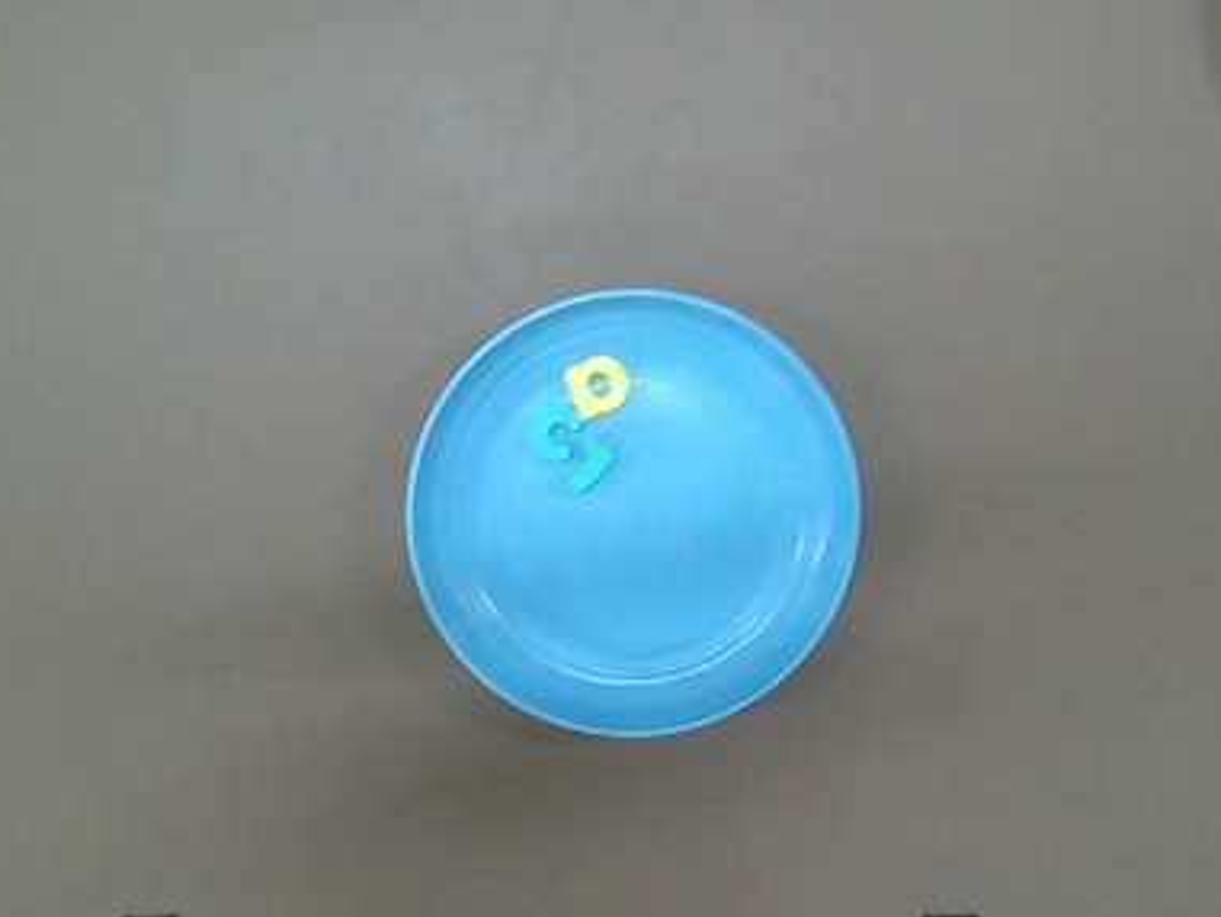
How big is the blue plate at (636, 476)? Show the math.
True size: about 19.6 cm
Edge pixels: (408, 513), (857, 513)
Apparent size = 857 - 408 = 449 px
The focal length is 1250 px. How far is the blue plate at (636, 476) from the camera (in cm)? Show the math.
Distance = focal length * true size / apparent size = 1250 * 19.6 / 449 = 54.6 cm
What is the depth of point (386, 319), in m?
0.55
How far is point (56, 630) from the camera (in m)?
0.56
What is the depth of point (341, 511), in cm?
55.9
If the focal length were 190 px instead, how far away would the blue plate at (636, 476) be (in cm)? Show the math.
Distance = focal length * true size / apparent size = 190 * 19.6 / 449 = 8.3 cm
